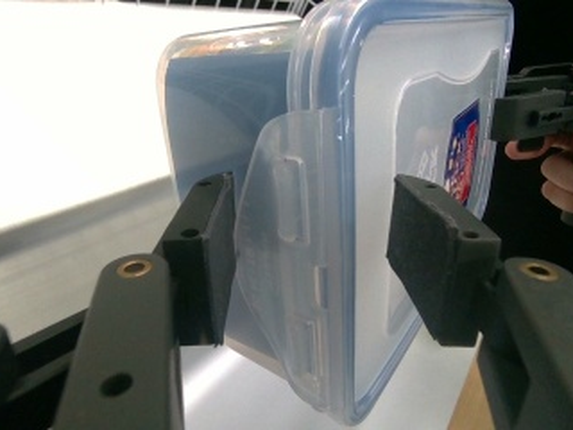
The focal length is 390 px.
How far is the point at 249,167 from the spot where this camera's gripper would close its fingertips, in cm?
2.5

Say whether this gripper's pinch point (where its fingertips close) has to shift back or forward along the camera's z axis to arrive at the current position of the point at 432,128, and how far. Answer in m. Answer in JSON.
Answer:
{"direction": "forward", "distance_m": 0.069}

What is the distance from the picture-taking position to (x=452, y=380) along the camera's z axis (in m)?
0.43

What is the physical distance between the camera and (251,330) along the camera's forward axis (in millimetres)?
163

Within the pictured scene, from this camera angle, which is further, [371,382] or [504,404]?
[371,382]

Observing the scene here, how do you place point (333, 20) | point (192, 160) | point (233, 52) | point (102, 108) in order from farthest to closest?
point (102, 108) > point (192, 160) > point (233, 52) > point (333, 20)

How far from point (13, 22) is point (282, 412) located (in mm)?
608

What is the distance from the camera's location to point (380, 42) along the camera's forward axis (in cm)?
10.8

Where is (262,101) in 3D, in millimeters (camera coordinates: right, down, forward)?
(-7, -34, 117)

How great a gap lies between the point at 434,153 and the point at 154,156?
0.36 meters

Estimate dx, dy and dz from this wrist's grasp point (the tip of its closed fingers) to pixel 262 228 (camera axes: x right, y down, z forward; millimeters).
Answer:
(-13, 9, 23)

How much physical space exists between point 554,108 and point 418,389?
30.7cm

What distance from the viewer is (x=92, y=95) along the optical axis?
0.50 meters

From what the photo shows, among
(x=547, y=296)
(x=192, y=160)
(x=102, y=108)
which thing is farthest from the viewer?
(x=102, y=108)

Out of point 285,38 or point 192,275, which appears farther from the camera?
point 285,38

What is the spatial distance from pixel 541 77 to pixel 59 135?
0.46 m

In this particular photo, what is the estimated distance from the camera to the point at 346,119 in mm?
98

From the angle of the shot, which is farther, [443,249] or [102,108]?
[102,108]

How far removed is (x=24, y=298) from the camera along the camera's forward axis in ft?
0.95

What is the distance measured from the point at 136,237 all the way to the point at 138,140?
0.528 feet

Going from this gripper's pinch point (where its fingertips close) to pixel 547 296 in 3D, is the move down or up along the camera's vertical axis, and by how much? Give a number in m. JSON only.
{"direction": "down", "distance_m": 0.019}

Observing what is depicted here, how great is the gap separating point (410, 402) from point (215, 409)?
20.1cm

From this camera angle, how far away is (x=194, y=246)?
0.08 m

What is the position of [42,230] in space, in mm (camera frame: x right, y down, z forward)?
(-209, 13, 332)

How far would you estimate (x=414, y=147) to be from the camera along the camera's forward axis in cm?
16.6

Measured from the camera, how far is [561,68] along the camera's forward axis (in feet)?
0.88

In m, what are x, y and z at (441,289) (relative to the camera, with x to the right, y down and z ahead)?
(0.034, 0.016, 0.084)
